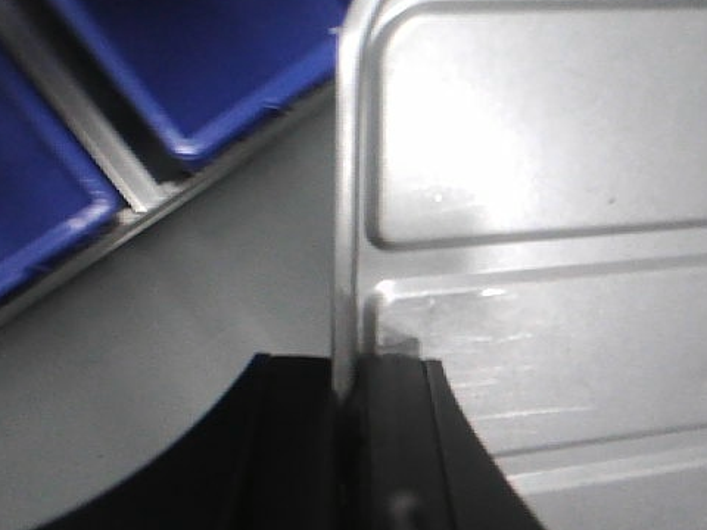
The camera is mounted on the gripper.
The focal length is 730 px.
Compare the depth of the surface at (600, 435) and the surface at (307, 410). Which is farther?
surface at (600, 435)
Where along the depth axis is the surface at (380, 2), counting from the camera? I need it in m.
0.109
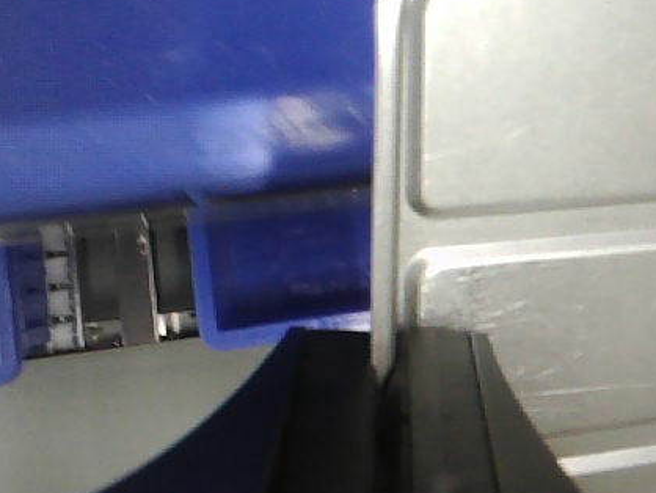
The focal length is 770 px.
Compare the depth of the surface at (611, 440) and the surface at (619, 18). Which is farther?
surface at (611, 440)
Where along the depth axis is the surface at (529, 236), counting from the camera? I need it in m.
0.133
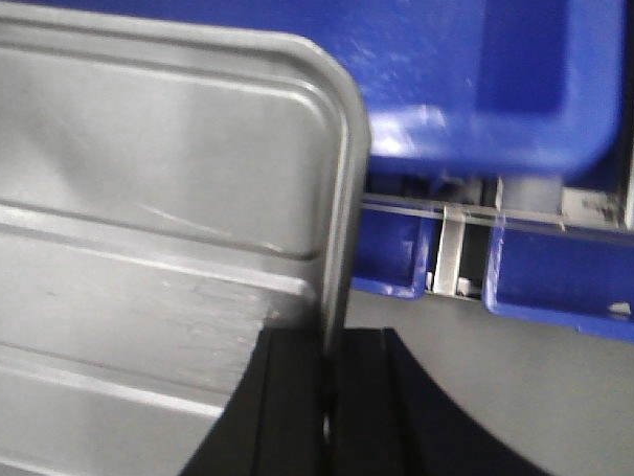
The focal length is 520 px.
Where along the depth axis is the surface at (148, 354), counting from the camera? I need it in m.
0.147
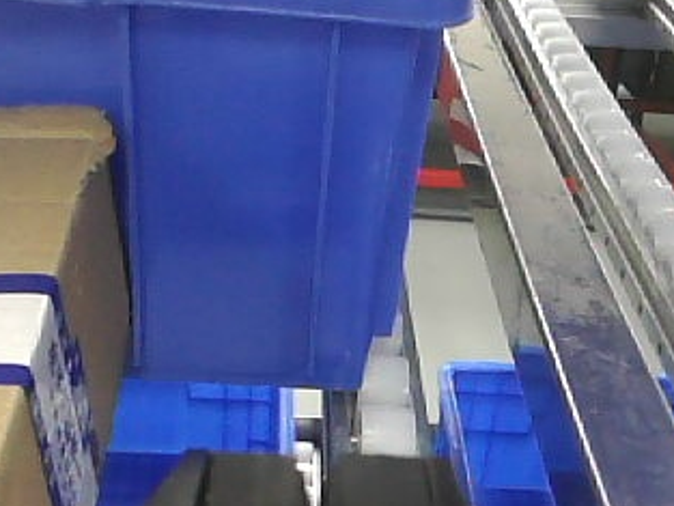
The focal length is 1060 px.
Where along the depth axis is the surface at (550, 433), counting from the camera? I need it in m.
0.418
